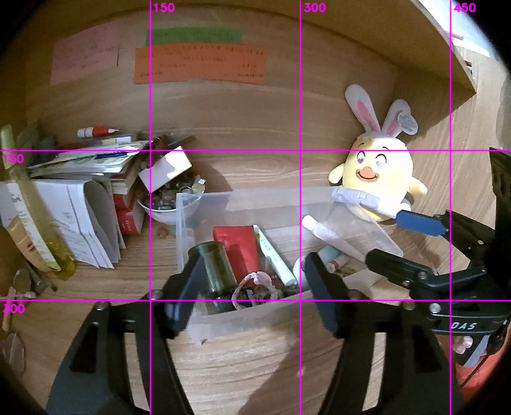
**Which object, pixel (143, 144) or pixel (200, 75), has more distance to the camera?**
Pixel (200, 75).

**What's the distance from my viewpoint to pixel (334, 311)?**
Around 67 millimeters.

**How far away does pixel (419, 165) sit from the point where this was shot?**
Around 304 millimeters.

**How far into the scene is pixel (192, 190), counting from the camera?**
Around 278 millimeters.

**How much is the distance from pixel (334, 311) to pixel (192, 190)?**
Around 254 millimeters.

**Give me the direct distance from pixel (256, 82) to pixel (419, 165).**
Around 365 millimeters.

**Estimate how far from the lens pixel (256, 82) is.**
Around 271 millimeters.

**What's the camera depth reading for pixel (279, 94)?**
Around 293 millimeters.

